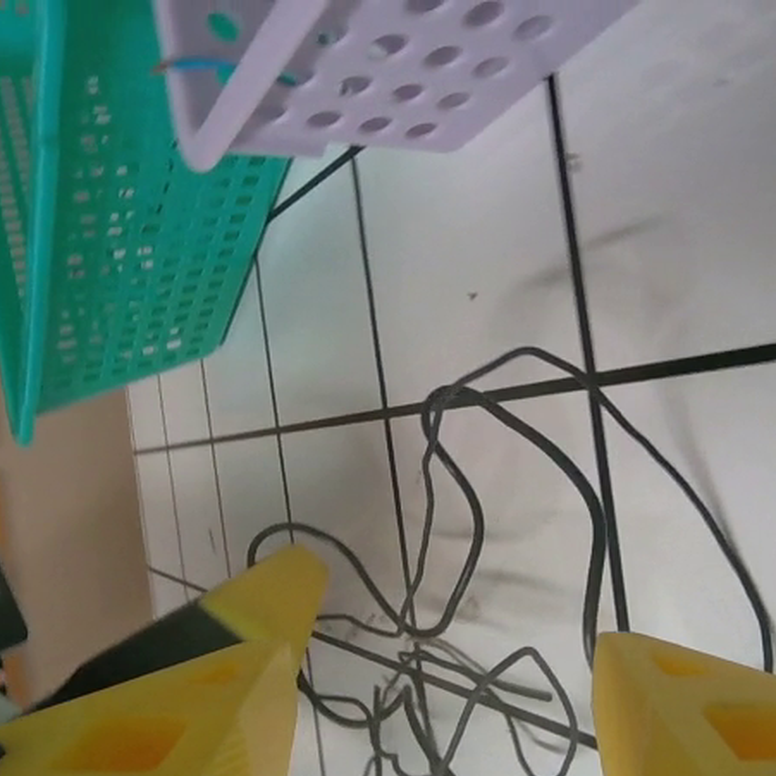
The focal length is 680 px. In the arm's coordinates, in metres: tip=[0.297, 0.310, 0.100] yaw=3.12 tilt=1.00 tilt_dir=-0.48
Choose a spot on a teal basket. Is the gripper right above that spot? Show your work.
Teal basket: at (116, 253)
Going straight down, the gripper lands at: (774, 557)
Gap right in the image ≈ -0.217 m
Gap up in the image ≈ 0.087 m
Image right, in the arm's axes = (cos(yaw), sin(yaw)) = (cos(3.12), sin(3.12)) = (-1.000, 0.022)
Image up, in the arm's axes = (-sin(yaw), cos(yaw)) = (-0.022, -1.000)
Move = gap right × image right + gap up × image up = -0.217 × (-1.000, 0.022) + 0.087 × (-0.022, -1.000) = (0.215, -0.092) m
New position = tip + move = (0.297, 0.310) + (0.215, -0.092) = (0.512, 0.218) m
Length of the move = √(0.215² + (-0.092)²) = 0.234 m
Lined up (within 0.02 m)? 0.234 ≥ 0.02, so no
